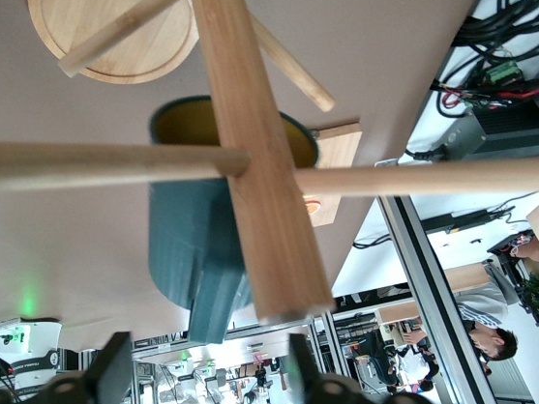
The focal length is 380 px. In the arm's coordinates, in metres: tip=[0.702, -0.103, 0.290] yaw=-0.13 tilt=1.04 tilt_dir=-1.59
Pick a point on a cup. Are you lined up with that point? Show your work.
Cup: pixel (195, 241)
Spot straight below the gripper: (202, 325)
Offset right in the picture ≈ 0.005 m
Offset up in the picture ≈ 0.036 m
Picture right, in the arm's axes = (cos(yaw), sin(yaw)) = (cos(-0.13), sin(-0.13)) = (0.992, -0.130)
Picture up, in the arm's axes = (-sin(yaw), cos(yaw)) = (0.130, 0.992)
Move = offset right × picture right + offset up × picture up = 0.005 × (0.992, -0.130) + 0.036 × (0.130, 0.992) = (0.010, 0.035) m
New position = tip + move = (0.702, -0.103) + (0.010, 0.035) = (0.712, -0.068) m
Distance to move = √(0.010² + 0.035²) = 0.036 m
Lined up (within 0.02 m)? 0.036 ≥ 0.02, so no
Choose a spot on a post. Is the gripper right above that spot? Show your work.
Post: pixel (250, 169)
Spot straight below the gripper: (202, 325)
Offset right in the picture ≈ 0.028 m
Offset up in the picture ≈ 0.070 m
Picture right, in the arm's axes = (cos(yaw), sin(yaw)) = (cos(-0.13), sin(-0.13)) = (0.992, -0.130)
Picture up, in the arm's axes = (-sin(yaw), cos(yaw)) = (0.130, 0.992)
Move = offset right × picture right + offset up × picture up = 0.028 × (0.992, -0.130) + 0.070 × (0.130, 0.992) = (0.037, 0.066) m
New position = tip + move = (0.702, -0.103) + (0.037, 0.066) = (0.739, -0.037) m
Distance to move = √(0.037² + 0.066²) = 0.076 m
Lined up (within 0.02 m)? 0.076 ≥ 0.02, so no
